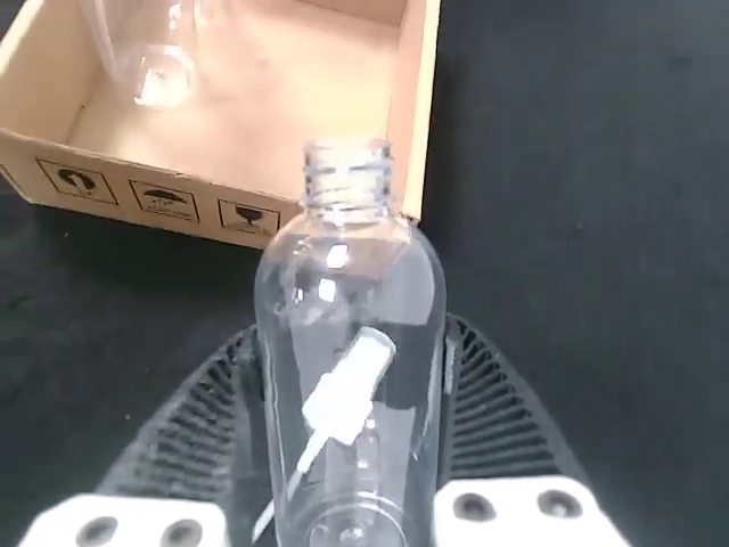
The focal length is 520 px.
1. How far is the spot at x=52, y=241 from me, looking through this camera?
[1] 14.2 in
[2] 8.1 in
2
2. How far back from the lens is the spot at x=63, y=65?
[1] 5.4 in
[2] 8.1 in
2
3. In the actual world, the spot at x=461, y=462 is how far from the spot at x=215, y=378?
[1] 5.0 in
[2] 3.2 in
[3] 1.3 in
[4] 2.0 in
4
4. From the camera, how far is the spot at x=215, y=378?
[1] 7.9 in
[2] 4.1 in
2
5. Between the spot at x=425, y=391 and the spot at x=419, y=101, which is at greater depth?
[1] the spot at x=419, y=101
[2] the spot at x=425, y=391
1
6. Estimate the distance from the camera to the spot at x=461, y=462.
[1] 1.7 in
[2] 3.3 in
2
